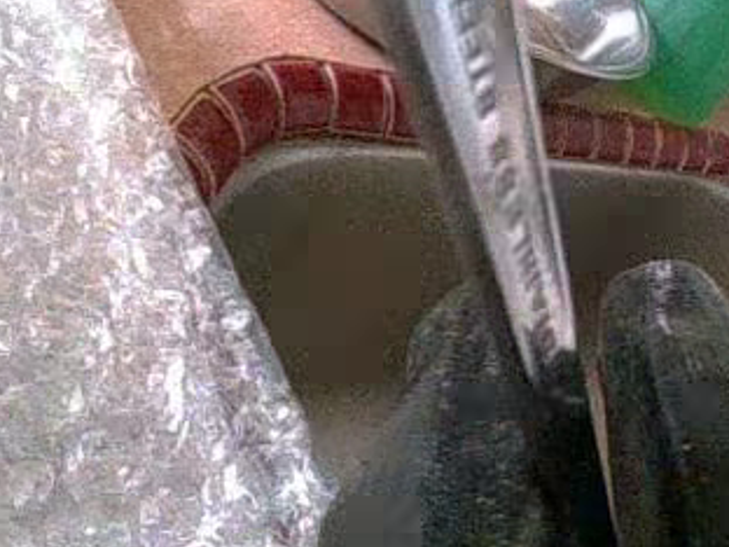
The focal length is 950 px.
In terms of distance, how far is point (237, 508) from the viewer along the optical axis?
11.7 centimetres

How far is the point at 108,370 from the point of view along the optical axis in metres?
0.123

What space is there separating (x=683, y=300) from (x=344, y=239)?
19.7 cm

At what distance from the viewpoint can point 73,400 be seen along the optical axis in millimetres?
118

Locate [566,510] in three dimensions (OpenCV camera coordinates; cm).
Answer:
(1.5, 1.8, 6.9)

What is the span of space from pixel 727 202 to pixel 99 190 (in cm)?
29.6

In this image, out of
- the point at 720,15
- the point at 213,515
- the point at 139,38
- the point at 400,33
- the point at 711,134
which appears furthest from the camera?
the point at 711,134

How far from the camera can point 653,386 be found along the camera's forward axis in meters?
0.070

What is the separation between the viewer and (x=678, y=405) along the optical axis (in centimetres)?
6.7

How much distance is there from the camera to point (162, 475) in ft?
0.381

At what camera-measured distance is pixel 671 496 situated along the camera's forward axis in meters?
0.062

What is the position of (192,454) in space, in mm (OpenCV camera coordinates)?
(-21, 22, 120)

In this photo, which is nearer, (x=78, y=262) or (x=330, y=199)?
(x=78, y=262)

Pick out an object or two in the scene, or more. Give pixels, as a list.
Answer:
- long stainless-steel spoon (447, 12)

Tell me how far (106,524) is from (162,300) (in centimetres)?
3.6

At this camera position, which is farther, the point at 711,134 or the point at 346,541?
the point at 711,134

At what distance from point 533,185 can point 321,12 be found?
21.0 cm

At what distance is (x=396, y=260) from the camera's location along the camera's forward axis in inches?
11.65
